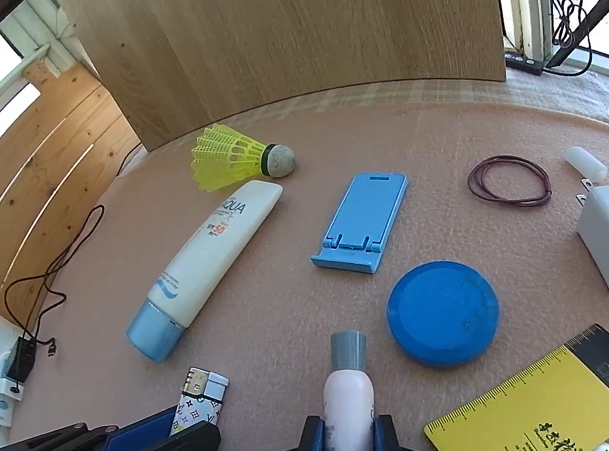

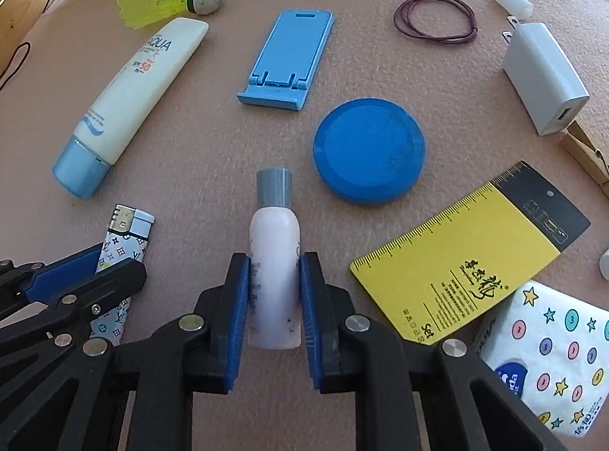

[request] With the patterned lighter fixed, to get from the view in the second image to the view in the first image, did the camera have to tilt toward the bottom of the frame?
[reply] no
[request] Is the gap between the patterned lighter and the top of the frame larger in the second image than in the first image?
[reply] no
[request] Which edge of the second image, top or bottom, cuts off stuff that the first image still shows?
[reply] top
